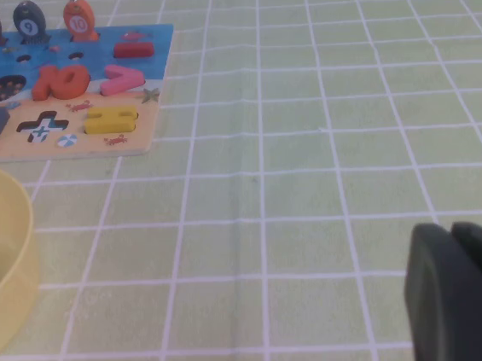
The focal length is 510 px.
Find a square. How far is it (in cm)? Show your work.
Position in the image: (311, 311)
Edge pixels: (270, 313), (362, 311)
Span in pixels = √((362 − 270)² + (313 − 311)²) = 92 px
Physical span ≈ 4.4 cm
Depth = focal length × physical span / span in pixels = 510 × 4.4 / 92 = 24.4 cm
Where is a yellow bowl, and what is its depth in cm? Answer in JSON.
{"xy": [8, 249], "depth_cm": 28.9}
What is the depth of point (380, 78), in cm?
39.1
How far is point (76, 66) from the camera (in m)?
0.41
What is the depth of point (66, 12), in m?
0.44
